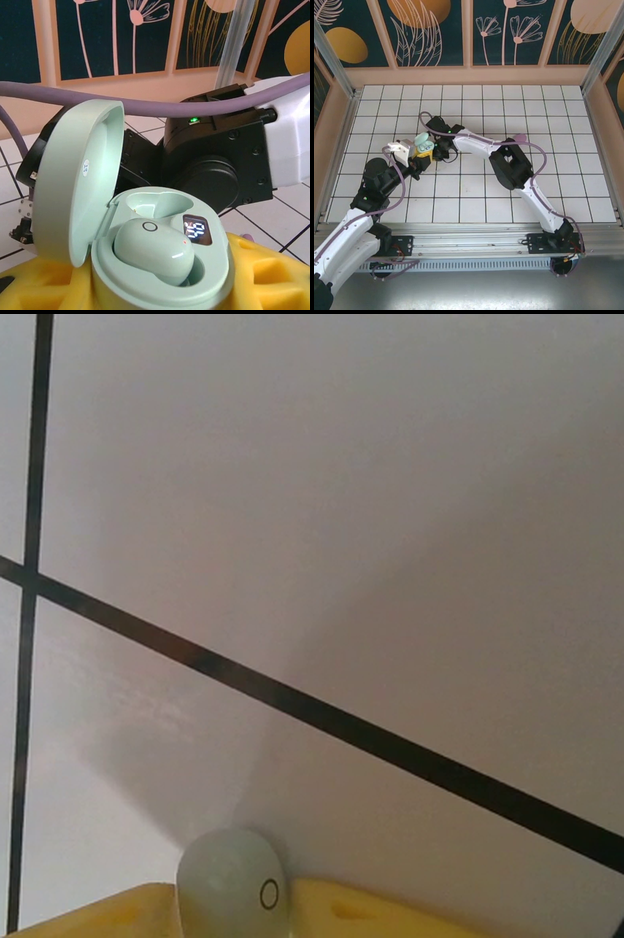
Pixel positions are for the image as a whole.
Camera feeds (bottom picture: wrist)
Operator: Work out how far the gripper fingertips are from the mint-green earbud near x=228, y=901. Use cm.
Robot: 0.6
